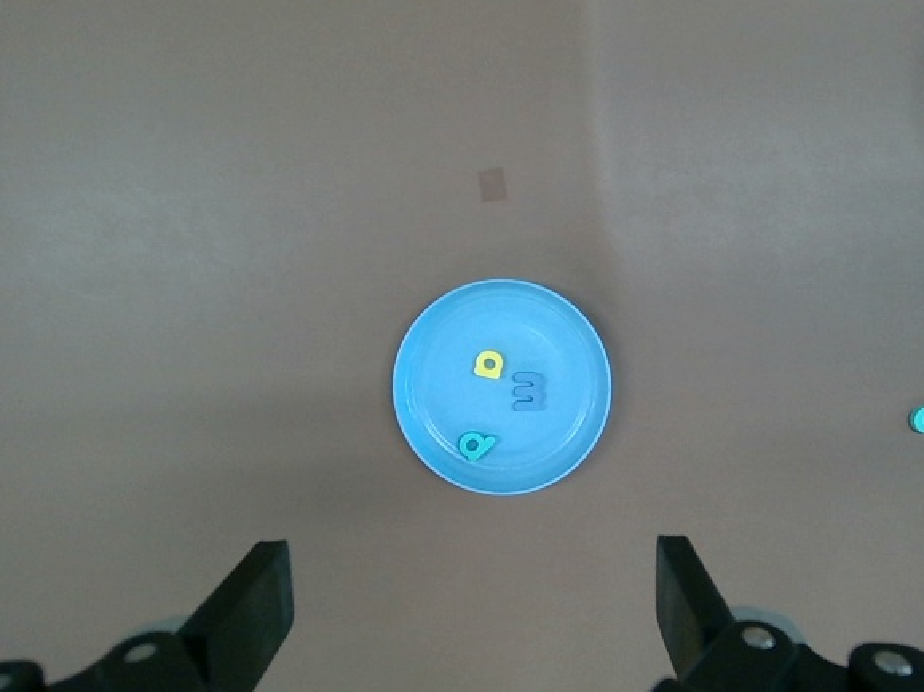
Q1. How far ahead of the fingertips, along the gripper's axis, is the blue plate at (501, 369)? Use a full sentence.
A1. Only counting the approach direction, the blue plate at (501, 369) is forward of the fingertip plane by 16.3in.

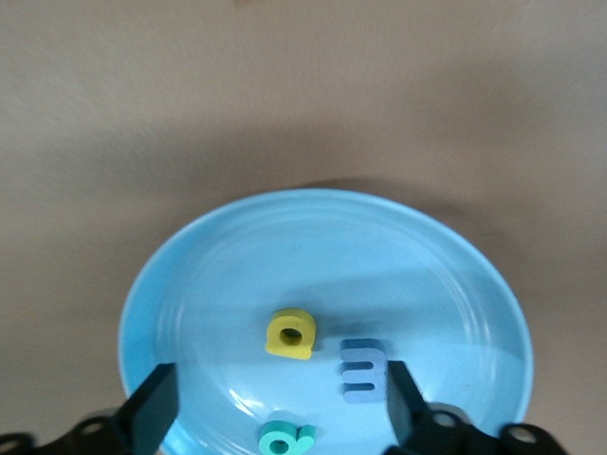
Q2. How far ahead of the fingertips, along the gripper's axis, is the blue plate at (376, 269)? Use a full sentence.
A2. Only counting the approach direction, the blue plate at (376, 269) is forward of the fingertip plane by 0.6in.

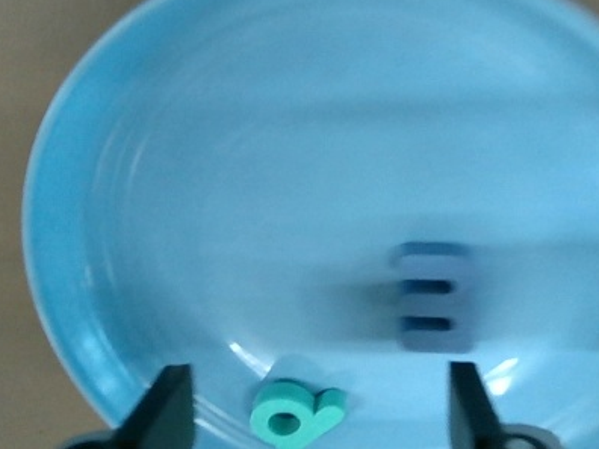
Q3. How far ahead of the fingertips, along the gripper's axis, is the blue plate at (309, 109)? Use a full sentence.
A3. Only counting the approach direction, the blue plate at (309, 109) is forward of the fingertip plane by 0.2in.

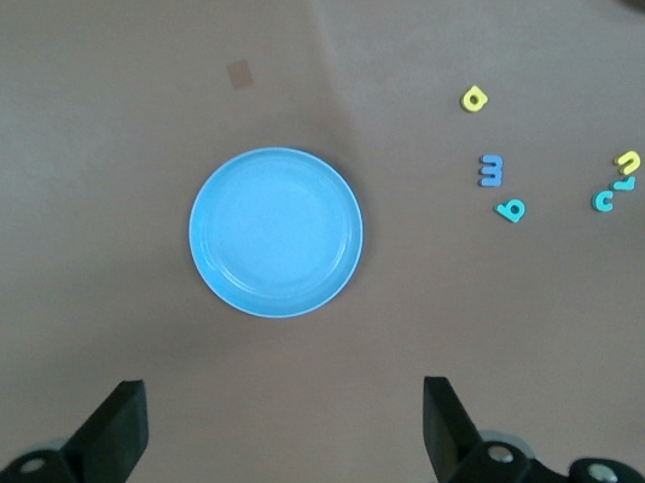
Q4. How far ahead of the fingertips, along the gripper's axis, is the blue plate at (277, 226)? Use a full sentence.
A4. Only counting the approach direction, the blue plate at (277, 226) is forward of the fingertip plane by 15.4in.

